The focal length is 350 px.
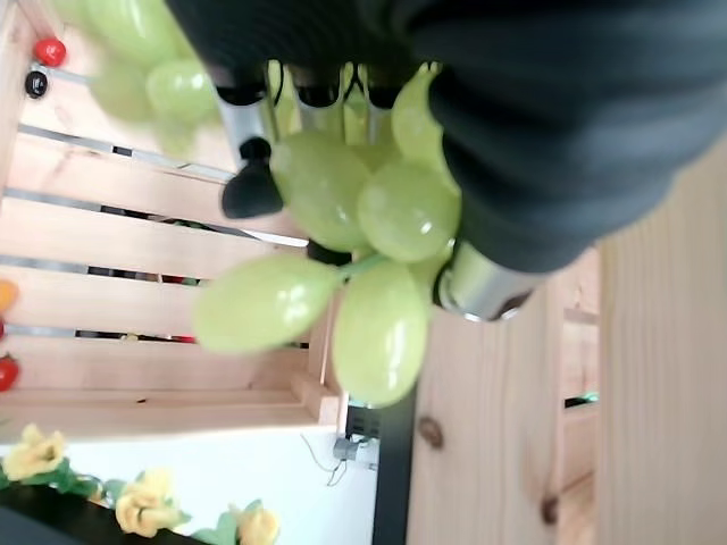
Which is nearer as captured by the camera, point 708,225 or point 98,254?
point 708,225

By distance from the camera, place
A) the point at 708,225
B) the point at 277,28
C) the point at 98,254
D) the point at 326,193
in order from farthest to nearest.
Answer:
the point at 98,254 → the point at 708,225 → the point at 326,193 → the point at 277,28

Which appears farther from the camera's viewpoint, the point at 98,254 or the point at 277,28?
the point at 98,254

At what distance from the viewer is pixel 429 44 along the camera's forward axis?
0.175 feet

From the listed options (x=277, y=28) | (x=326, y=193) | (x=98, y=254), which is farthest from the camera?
(x=98, y=254)

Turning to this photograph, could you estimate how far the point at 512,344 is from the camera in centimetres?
19.1

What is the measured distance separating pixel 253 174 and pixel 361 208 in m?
0.042

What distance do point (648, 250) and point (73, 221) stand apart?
0.471m

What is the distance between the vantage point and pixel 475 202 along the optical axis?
0.069 metres

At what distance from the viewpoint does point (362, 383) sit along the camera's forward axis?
10.8 cm

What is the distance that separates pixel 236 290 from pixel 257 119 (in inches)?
2.19

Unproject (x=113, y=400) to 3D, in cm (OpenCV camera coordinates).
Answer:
(-25.3, 10.6, 35.2)

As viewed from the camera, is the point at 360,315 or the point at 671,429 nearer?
the point at 360,315

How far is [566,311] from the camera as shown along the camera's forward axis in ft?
0.608

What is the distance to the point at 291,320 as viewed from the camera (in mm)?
107

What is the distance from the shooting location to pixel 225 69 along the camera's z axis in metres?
0.093

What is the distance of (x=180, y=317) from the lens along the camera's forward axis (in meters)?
0.398

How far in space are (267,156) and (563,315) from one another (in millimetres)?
157

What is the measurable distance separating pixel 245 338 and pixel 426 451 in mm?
158

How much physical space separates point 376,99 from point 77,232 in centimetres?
38.1

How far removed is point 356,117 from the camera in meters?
0.148

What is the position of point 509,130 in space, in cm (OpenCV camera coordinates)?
(2.1, -2.5, 5.4)

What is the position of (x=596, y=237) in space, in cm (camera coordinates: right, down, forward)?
(4.0, -1.0, 6.4)
